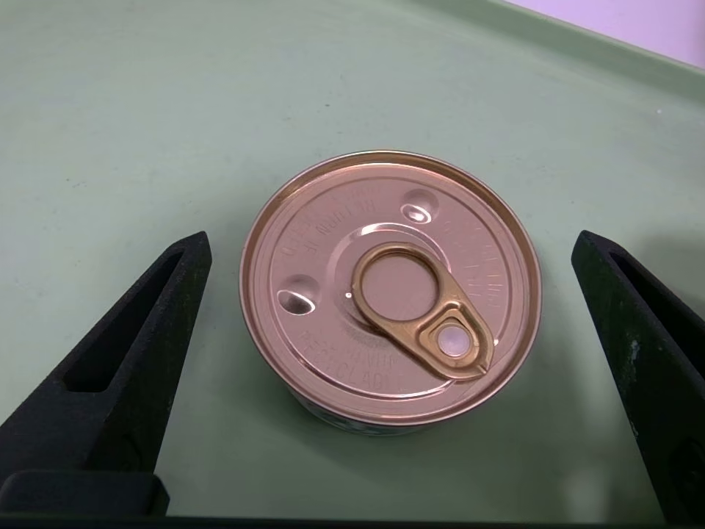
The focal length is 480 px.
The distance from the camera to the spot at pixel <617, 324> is 98 millimeters.
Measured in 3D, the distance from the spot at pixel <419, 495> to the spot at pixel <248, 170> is 112 millimeters.
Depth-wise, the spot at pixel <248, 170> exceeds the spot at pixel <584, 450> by 37 millimeters.
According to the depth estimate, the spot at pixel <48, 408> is 66 millimeters from the camera.
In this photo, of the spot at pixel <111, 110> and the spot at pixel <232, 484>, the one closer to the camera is the spot at pixel <232, 484>.
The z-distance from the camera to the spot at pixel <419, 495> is 118 millimeters.
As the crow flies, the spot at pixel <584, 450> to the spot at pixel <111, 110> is 187 millimeters.
